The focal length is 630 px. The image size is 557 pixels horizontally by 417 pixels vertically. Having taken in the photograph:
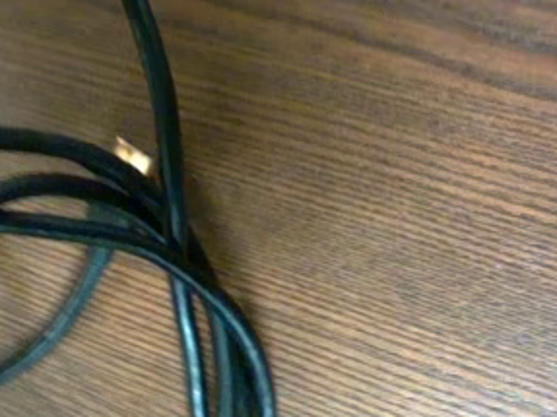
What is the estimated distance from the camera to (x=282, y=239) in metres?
0.179

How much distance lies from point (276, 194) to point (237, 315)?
0.035m

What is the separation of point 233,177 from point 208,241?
2.0 cm

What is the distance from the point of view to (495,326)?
174 millimetres

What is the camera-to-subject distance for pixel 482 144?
6.93 inches

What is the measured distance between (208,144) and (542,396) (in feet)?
0.355

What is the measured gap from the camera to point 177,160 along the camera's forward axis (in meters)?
0.175

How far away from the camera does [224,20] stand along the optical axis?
183 mm

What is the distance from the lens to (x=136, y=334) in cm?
18.2

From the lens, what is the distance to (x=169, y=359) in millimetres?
181

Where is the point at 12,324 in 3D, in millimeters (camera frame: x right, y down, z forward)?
(-84, 37, 186)

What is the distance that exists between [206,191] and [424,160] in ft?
0.191

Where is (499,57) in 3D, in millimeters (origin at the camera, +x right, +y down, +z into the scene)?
(54, -38, 177)

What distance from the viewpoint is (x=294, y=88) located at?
0.592 ft

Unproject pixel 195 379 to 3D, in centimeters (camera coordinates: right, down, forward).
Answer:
(-2.4, 4.8, 17.5)

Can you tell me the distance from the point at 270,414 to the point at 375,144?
78 mm

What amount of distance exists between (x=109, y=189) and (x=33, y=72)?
47 mm

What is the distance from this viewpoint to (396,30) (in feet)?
0.587
